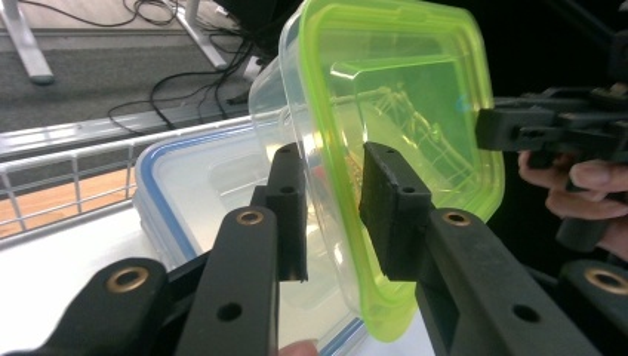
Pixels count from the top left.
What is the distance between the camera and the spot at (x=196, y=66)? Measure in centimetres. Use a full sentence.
The depth of the spot at (x=196, y=66) is 172.0 centimetres.
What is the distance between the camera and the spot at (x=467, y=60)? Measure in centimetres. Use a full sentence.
The depth of the spot at (x=467, y=60) is 19.1 centimetres.
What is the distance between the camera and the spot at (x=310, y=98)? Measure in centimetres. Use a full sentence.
The depth of the spot at (x=310, y=98) is 10.5 centimetres.
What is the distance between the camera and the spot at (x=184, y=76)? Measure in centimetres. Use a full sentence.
The depth of the spot at (x=184, y=76) is 162.7 centimetres.
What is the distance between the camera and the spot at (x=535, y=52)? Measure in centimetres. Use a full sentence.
The depth of the spot at (x=535, y=52) is 101.9 centimetres.
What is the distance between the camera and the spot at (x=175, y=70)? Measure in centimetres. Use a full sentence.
The depth of the spot at (x=175, y=70) is 162.9 centimetres.
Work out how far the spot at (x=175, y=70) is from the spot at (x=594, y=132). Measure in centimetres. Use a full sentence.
Taking depth into account, the spot at (x=175, y=70) and the spot at (x=594, y=132) are 176.8 centimetres apart.
